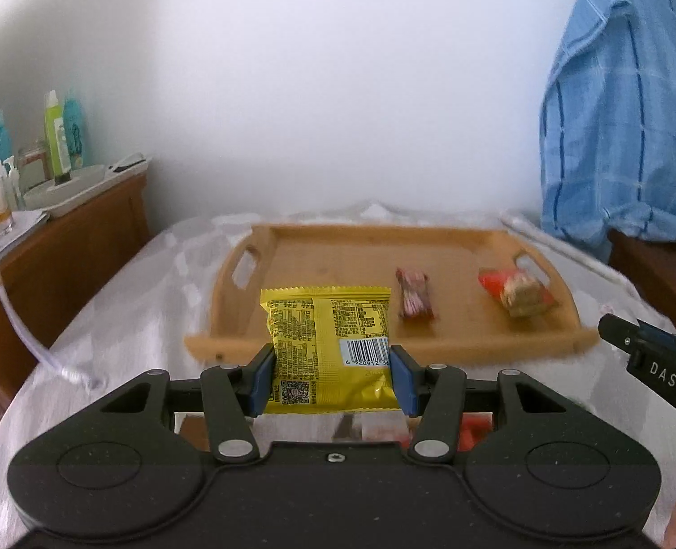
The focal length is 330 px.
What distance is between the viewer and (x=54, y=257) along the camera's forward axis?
0.339 m

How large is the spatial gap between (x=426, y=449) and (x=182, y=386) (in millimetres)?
71

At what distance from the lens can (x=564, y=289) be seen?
0.294 meters

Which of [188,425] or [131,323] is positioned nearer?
[188,425]

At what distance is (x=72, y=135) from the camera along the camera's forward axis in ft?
1.614

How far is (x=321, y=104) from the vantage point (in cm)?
56.7

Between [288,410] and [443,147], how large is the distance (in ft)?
1.979

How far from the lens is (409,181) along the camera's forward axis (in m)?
0.639

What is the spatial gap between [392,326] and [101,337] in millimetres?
311

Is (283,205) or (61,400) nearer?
(61,400)

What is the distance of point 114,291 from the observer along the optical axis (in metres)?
0.389

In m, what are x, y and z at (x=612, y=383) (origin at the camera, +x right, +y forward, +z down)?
(0.257, 0.223, 0.103)

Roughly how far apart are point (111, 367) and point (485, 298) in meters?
0.390

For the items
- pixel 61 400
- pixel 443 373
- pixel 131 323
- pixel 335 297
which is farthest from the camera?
pixel 131 323

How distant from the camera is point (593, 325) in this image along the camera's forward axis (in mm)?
299

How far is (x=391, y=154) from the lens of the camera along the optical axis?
24.14 inches

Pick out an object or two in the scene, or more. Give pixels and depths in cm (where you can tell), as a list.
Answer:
- wooden sideboard (59,239): 34.7 cm
- wooden tray (337,257): 41.9 cm
- yellow snack packet (327,347): 14.7 cm
- red-wrapped snack (519,292): 28.0 cm
- small brown-red bar (413,300): 30.7 cm
- white cord (37,347)

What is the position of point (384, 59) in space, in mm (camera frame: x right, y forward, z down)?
(86, 519, -393)
